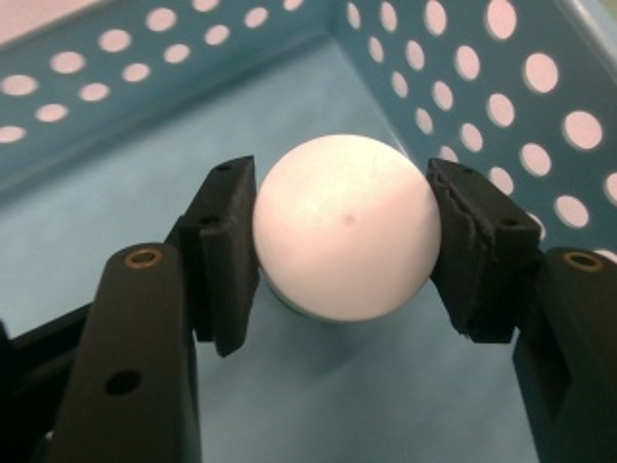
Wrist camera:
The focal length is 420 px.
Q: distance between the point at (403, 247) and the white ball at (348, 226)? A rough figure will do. The point at (403, 247) and the white ball at (348, 226) are 12 millimeters apart.
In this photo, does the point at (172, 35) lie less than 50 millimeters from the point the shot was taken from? No.
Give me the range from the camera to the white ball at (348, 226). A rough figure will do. Relative to the camera, the white ball at (348, 226) sits at a depth of 80 millimeters.
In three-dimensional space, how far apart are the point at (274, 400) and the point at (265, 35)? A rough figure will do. The point at (265, 35) lies at a distance from the point at (274, 400) of about 128 millimeters.
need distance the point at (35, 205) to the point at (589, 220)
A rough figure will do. As the crow flies, the point at (35, 205) to the point at (589, 220) is 173 millimeters.
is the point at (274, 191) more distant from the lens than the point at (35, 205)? No.
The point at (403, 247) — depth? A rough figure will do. The image puts the point at (403, 247) at a depth of 82 millimeters.
